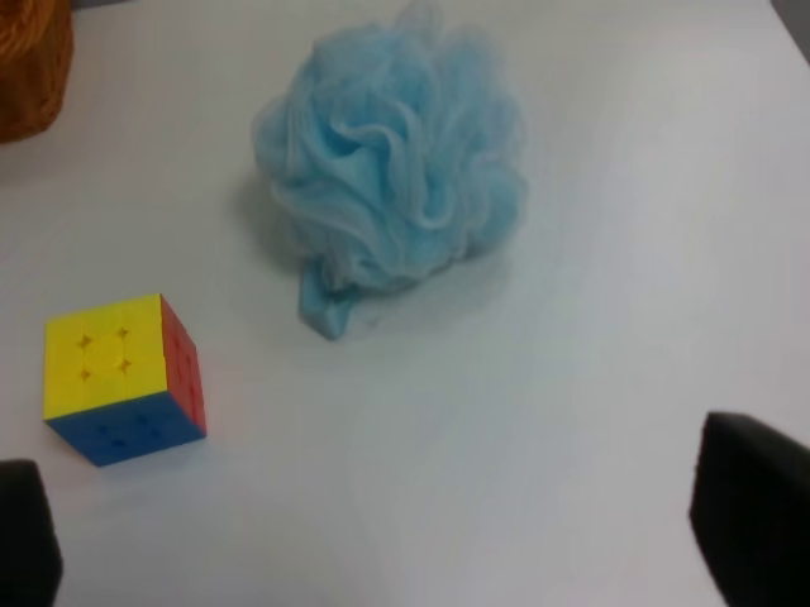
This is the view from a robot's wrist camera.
1. Width across the cube at (122,367), please. Tell me briefly.
About 0.066 meters across.
2. As seen in the photo, which lies farther from the camera: the basket at (34,25) or the cube at (122,367)? Tell me briefly.
It's the basket.
